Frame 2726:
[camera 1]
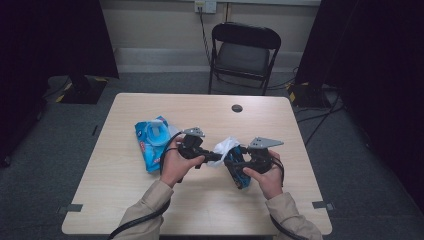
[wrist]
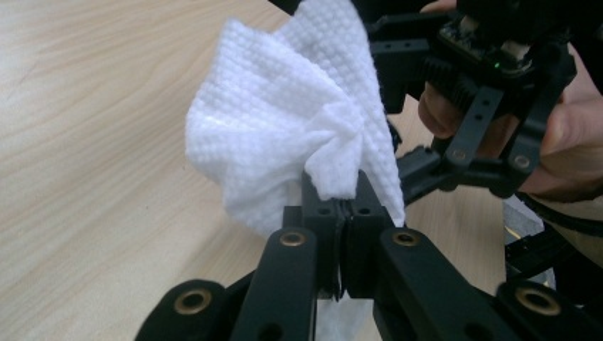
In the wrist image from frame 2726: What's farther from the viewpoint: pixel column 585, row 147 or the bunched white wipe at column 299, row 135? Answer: pixel column 585, row 147
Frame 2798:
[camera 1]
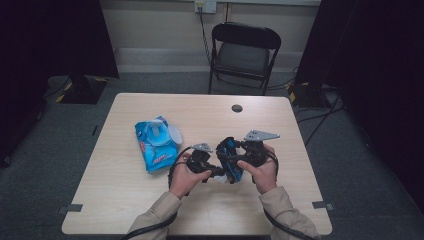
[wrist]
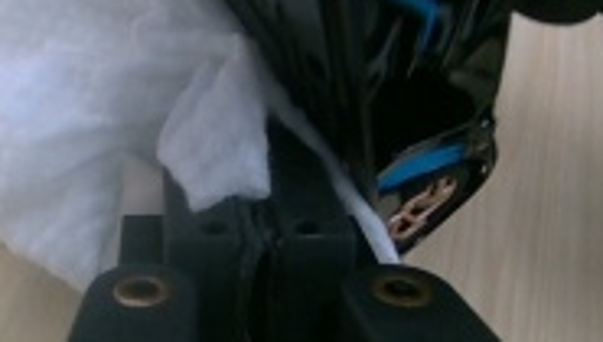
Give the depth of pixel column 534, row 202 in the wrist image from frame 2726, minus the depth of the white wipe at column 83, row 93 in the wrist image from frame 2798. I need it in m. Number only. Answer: 0.121
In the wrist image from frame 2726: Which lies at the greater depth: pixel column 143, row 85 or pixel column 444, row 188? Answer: pixel column 143, row 85
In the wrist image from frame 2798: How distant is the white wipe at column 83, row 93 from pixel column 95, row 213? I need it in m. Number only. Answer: 0.019
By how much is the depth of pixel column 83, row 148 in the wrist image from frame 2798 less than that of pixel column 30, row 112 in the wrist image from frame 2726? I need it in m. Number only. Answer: 0.100
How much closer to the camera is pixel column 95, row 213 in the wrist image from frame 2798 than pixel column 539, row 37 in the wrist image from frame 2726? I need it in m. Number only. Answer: 0.024
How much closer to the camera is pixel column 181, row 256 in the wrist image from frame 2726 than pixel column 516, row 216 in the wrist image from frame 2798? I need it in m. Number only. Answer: 0.072
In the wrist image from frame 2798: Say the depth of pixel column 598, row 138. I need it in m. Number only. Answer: 0.325
